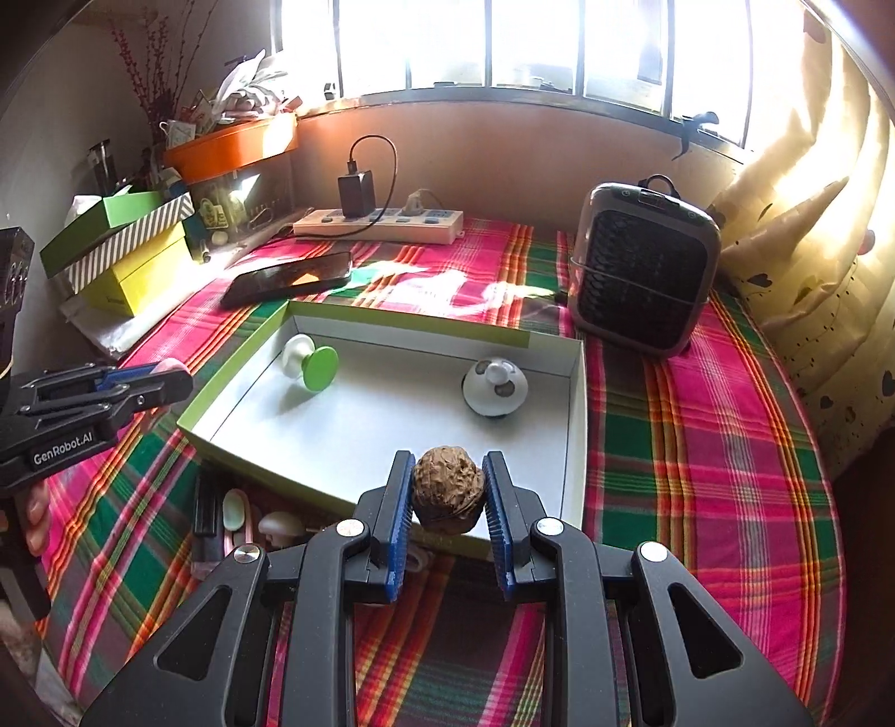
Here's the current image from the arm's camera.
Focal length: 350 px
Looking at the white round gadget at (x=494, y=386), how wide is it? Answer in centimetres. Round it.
4 centimetres.
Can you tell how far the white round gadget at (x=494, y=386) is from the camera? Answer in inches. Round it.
8 inches.
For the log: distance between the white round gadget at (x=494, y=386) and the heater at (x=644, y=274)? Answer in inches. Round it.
6 inches.
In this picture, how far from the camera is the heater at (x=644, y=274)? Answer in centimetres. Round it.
22 centimetres.
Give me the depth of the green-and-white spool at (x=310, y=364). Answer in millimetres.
221 millimetres.
